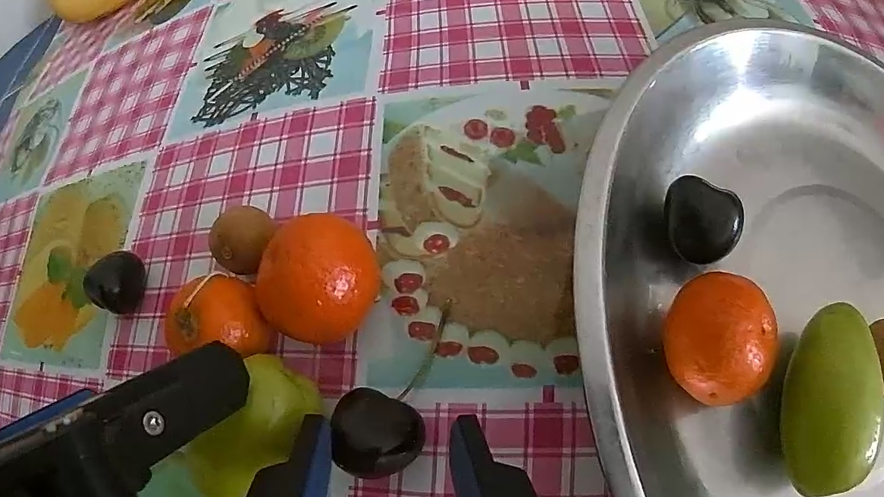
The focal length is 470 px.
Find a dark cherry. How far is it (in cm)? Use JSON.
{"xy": [377, 432], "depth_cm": 12.3}
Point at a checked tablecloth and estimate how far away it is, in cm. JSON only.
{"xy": [508, 15], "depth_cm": 17.9}
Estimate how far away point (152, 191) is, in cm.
21.0
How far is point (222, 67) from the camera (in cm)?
22.5
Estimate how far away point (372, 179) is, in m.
0.172
